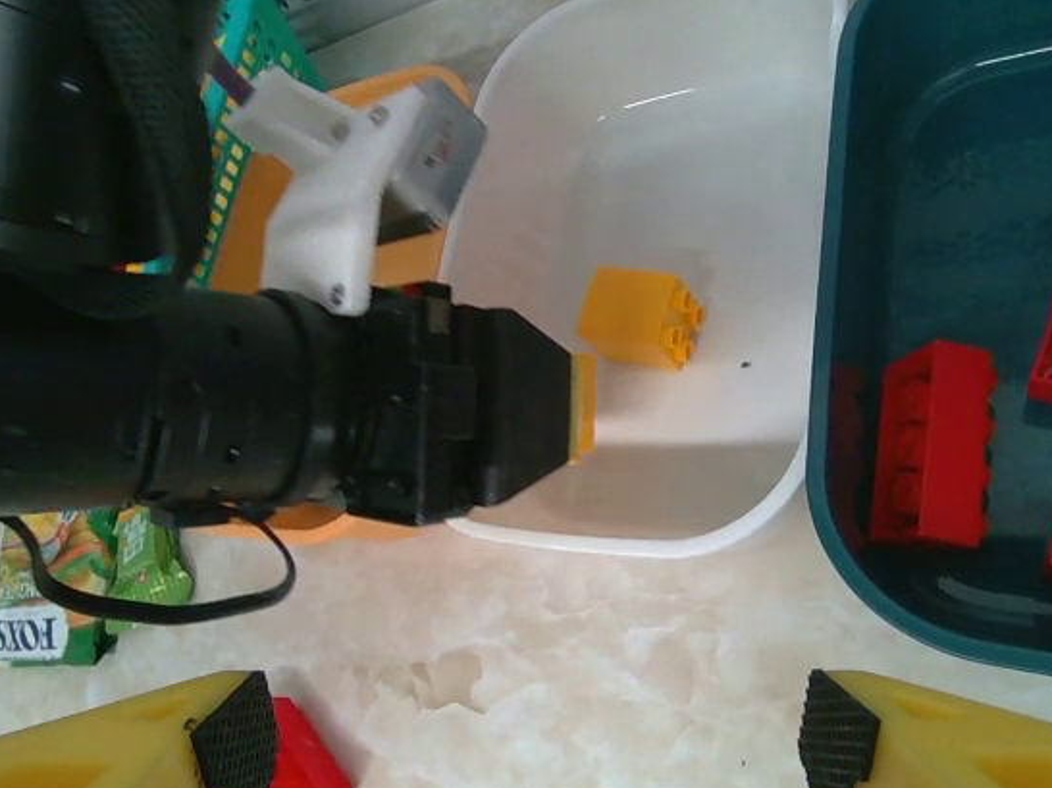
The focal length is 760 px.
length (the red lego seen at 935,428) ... 65 millimeters
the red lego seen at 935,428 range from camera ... 238 millimeters
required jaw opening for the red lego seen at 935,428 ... 34 millimeters
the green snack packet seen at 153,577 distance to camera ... 451 millimeters
